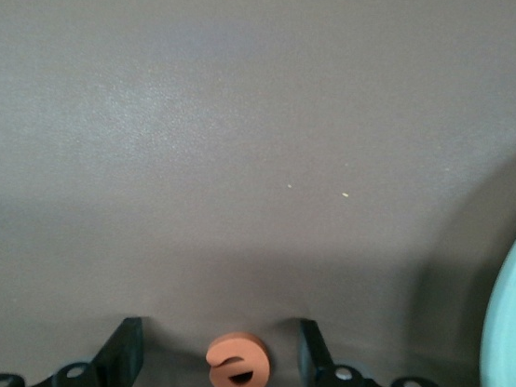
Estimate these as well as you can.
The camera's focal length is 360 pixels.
What is the current distance between the fingertips and the pale mint-green plate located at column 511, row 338 in centimetres? Just the number.
=> 11.5
